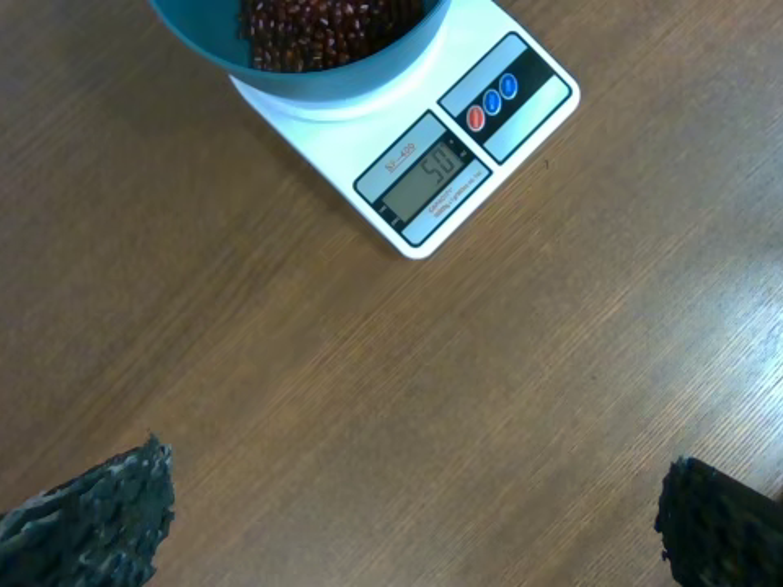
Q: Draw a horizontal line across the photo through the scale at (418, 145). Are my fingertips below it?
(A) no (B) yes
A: B
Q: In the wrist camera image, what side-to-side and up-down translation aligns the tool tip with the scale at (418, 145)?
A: 0.4 cm left, 1.1 cm up
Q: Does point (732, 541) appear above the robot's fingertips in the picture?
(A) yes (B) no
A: B
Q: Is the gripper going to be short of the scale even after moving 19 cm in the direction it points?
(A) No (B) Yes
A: B
